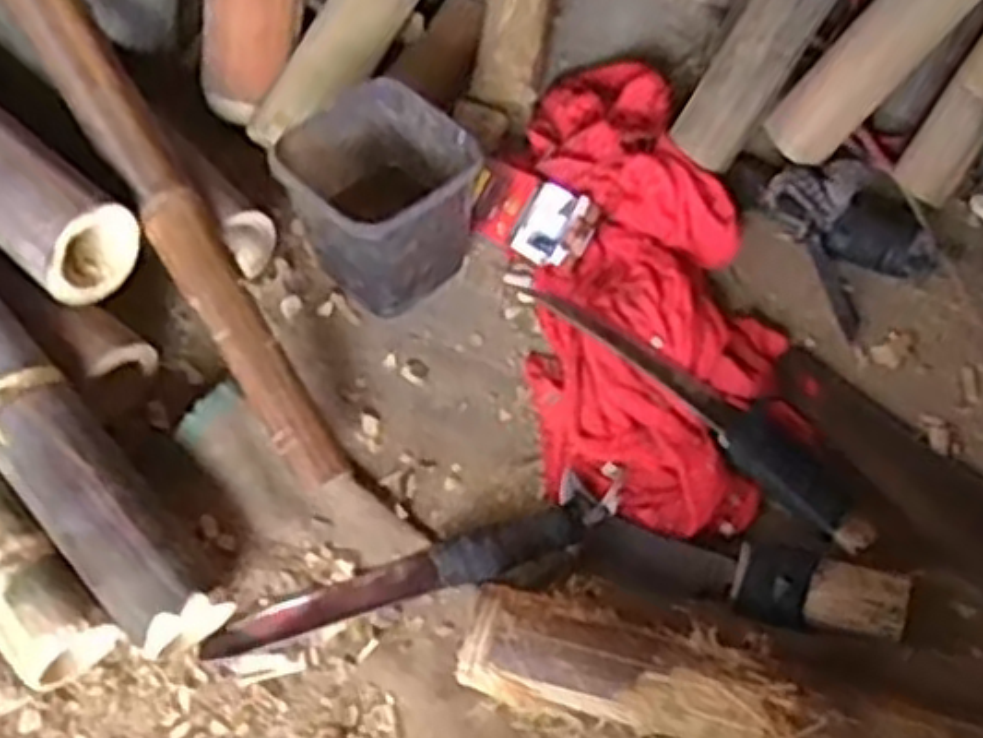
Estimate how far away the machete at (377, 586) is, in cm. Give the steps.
Edge pixels: (198, 649), (606, 514)
Physical size across the line of sight ≈ 28.2 cm
Apparent size = √((606 - 198)² + (649 - 514)²) = 430 px
Focal length ≈ 1170 px
Distance = focal length · physical size / apparent size = 1170 · 28.2 / 430 = 76.7 cm
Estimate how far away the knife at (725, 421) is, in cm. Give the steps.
Edge pixels: (525, 278), (859, 552)
Physical size across the line of sight ≈ 30.9 cm
Apparent size = √((859 - 525)² + (552 - 278)²) = 432 px
Distance = focal length · physical size / apparent size = 1170 · 30.9 / 432 = 83.7 cm
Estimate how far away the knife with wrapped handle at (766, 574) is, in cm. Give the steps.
Edge pixels: (583, 548), (910, 607)
Physical size across the line of sight ≈ 22.0 cm
Apparent size = √((910 - 583)² + (607 - 548)²) = 332 px
Distance = focal length · physical size / apparent size = 1170 · 22.0 / 332 = 77.5 cm
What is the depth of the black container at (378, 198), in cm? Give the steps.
Edge pixels: (328, 106), (450, 281)
Physical size across the line of sight ≈ 15.4 cm
Apparent size = √((450 - 328)² + (281 - 106)²) = 213 px
Distance = focal length · physical size / apparent size = 1170 · 15.4 / 213 = 84.6 cm
